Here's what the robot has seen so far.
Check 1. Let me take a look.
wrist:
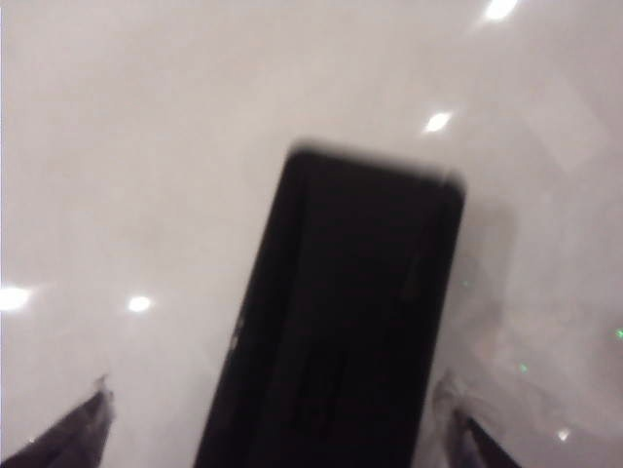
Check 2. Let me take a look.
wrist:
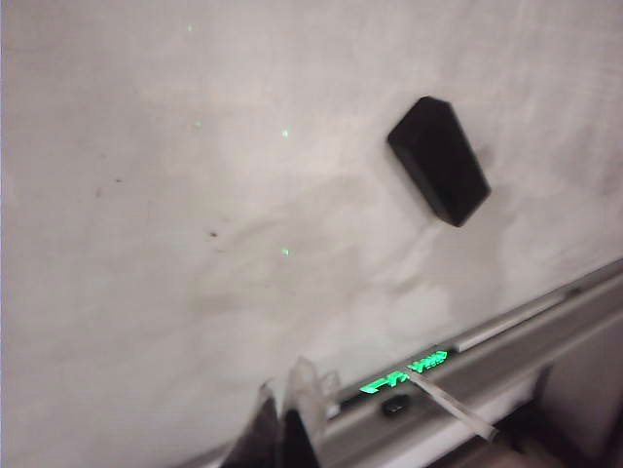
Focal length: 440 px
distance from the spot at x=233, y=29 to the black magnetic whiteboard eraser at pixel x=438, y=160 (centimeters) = 19.9
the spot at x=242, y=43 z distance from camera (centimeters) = 27.2
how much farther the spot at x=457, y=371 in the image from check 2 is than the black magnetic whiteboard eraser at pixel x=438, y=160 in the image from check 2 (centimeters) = 18.1
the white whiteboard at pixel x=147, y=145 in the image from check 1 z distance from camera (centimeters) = 16.6
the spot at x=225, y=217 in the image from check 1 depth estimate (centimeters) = 15.9
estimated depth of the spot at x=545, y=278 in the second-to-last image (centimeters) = 14.6
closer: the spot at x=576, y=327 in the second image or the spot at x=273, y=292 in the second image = spot at x=273, y=292 in the second image
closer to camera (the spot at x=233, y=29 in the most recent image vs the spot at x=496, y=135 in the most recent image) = spot at x=233, y=29 in the most recent image
